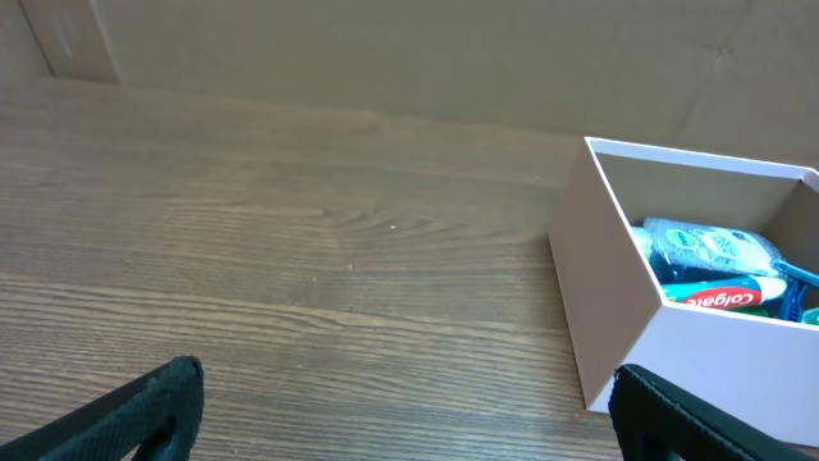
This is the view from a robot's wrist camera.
Q1. please estimate depth for the blue toothpaste tube at (740, 292)
a. 43.3 cm b. 29.5 cm c. 20.0 cm
A1. b

Q2. How far to the side of the end effector does the blue toothpaste tube at (740, 292) lie?
a. 23.5 cm right b. 23.5 cm left
A2. a

